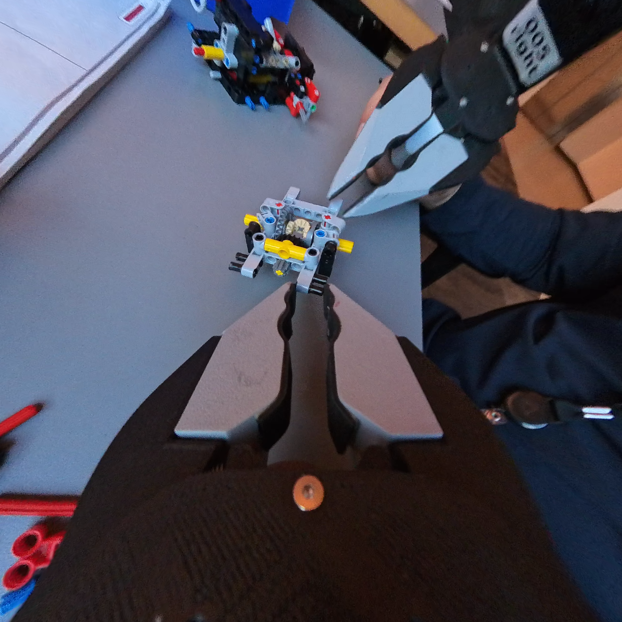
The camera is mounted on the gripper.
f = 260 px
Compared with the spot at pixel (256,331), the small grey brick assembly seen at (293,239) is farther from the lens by 6.0cm.
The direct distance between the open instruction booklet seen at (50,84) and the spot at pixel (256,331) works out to 20.3cm.
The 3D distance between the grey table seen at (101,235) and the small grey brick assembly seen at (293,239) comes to 10.5cm.
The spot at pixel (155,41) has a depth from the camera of 21.4cm.
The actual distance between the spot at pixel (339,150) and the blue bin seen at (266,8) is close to 15.3cm.
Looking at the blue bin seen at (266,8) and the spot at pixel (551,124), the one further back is the spot at pixel (551,124).
